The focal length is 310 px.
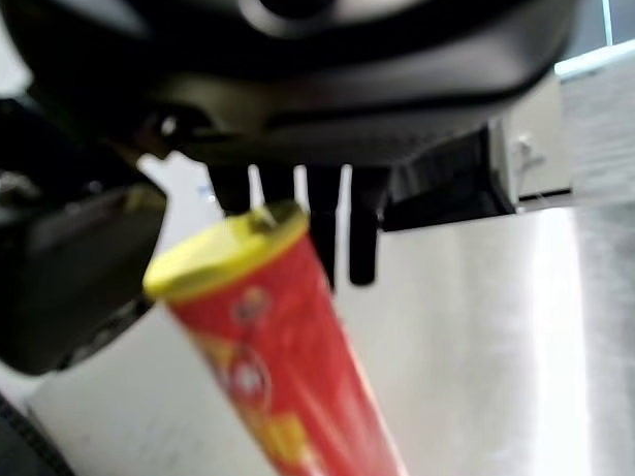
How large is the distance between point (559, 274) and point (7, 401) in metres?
0.883

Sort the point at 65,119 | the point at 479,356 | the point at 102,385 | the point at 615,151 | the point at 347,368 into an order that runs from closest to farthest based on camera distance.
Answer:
the point at 65,119 < the point at 347,368 < the point at 479,356 < the point at 102,385 < the point at 615,151

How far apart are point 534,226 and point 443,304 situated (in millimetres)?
167

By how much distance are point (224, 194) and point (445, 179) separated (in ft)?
3.167

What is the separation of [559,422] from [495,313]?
11.0cm

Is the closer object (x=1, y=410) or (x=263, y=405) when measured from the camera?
(x=263, y=405)

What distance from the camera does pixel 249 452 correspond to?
26.6 cm

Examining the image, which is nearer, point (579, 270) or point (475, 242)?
point (579, 270)

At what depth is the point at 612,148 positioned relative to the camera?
1.805 metres

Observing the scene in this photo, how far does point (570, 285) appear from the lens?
27.4 cm

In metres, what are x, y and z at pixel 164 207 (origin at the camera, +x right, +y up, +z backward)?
(-0.039, 0.008, -0.079)

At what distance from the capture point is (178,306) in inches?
4.48

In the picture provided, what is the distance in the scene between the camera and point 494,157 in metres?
0.987

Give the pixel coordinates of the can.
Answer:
(270,339)

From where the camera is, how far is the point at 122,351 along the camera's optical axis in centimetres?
62.7

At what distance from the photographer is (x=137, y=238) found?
7.6cm

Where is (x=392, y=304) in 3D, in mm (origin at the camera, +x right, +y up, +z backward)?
(89, -78, -365)

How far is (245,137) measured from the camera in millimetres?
66
